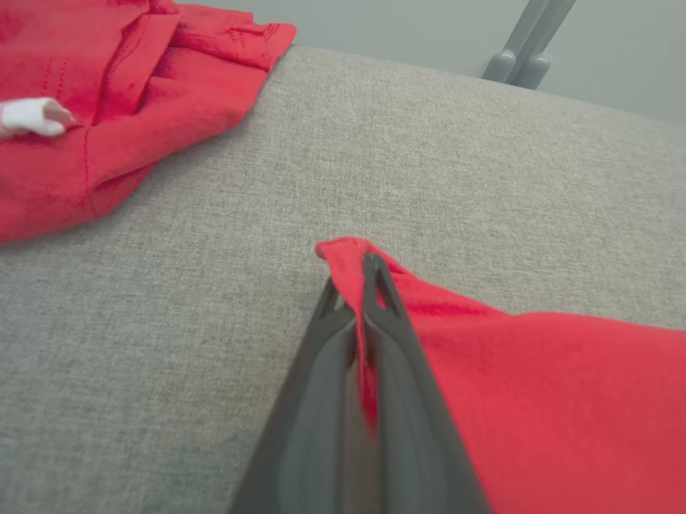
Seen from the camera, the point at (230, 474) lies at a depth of 0.10 metres.
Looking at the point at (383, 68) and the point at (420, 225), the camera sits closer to the point at (420, 225).
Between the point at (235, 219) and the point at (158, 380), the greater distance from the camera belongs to the point at (235, 219).
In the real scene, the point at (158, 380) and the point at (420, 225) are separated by 0.11 metres, point to point.
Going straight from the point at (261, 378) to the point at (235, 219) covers 0.06 metres.
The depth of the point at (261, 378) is 0.11 metres.
